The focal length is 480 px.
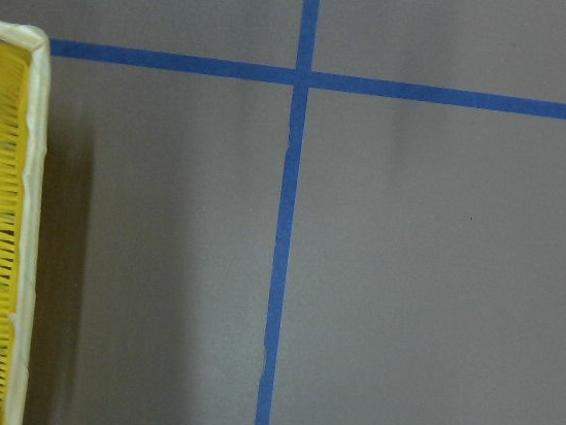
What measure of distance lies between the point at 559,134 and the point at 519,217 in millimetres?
60

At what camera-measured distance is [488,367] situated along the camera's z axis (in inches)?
13.15

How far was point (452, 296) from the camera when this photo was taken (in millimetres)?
326

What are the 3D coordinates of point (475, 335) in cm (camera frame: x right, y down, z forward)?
(13.6, 8.7, 33.1)

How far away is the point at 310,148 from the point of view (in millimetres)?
311

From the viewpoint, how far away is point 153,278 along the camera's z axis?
31.7 cm

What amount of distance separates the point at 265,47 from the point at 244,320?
180 millimetres

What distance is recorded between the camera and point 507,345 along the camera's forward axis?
0.332 m

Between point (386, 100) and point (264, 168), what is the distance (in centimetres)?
9.1

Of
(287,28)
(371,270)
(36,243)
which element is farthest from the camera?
(371,270)

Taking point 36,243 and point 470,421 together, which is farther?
point 470,421

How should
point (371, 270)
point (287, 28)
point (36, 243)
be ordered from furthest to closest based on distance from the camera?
point (371, 270) > point (287, 28) > point (36, 243)

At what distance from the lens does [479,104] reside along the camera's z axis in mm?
310

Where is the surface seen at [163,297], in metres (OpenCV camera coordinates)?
(-0.080, 0.057, 0.319)

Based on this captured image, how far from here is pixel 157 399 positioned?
329 mm

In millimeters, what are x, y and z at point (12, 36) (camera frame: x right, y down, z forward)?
(-128, -83, 229)

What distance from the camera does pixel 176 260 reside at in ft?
1.038

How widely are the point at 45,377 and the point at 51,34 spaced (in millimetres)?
223

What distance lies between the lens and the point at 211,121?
1.006ft

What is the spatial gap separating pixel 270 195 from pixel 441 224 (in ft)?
0.385

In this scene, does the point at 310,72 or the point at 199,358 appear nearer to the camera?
the point at 310,72

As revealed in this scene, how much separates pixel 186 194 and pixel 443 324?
19.8 centimetres

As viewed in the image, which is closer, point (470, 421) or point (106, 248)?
point (106, 248)
